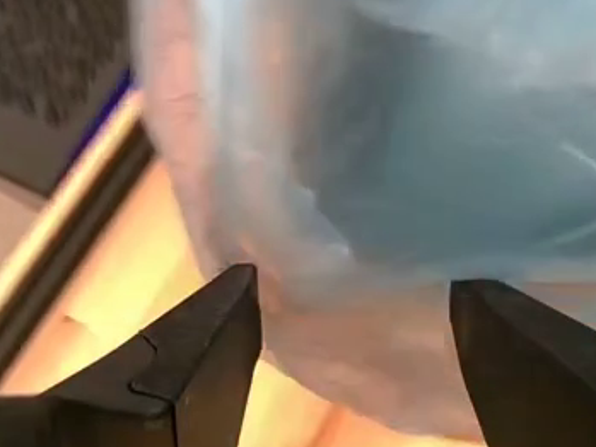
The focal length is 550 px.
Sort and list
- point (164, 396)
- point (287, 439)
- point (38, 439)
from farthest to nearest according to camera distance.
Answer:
point (287, 439), point (164, 396), point (38, 439)

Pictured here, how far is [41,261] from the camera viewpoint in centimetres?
34.9

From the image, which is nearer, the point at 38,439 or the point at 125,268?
the point at 38,439

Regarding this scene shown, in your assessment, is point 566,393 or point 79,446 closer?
point 79,446

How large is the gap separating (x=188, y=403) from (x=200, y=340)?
0.038ft

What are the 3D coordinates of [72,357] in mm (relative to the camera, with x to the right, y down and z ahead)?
(-137, 81, 342)

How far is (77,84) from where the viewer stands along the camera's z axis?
22.53 inches

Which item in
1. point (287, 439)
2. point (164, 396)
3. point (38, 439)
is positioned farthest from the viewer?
point (287, 439)

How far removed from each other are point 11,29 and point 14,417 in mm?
670

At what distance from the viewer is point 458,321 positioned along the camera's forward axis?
0.334 ft

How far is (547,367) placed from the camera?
2.82 inches

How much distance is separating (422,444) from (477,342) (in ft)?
0.832

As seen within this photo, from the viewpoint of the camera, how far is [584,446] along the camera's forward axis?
0.214ft

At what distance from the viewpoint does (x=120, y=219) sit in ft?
1.192

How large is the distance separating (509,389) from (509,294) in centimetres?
1.6

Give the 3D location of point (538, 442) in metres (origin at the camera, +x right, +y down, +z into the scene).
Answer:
(0.033, 0.030, 0.075)

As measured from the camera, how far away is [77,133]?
55.6cm

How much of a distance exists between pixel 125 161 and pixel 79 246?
0.062m

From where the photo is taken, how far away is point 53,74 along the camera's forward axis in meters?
0.578

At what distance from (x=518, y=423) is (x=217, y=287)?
0.051 meters

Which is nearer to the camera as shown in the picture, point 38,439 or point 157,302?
point 38,439

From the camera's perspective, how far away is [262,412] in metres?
0.329

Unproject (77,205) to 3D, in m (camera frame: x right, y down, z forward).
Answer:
(-0.141, -0.012, 0.357)
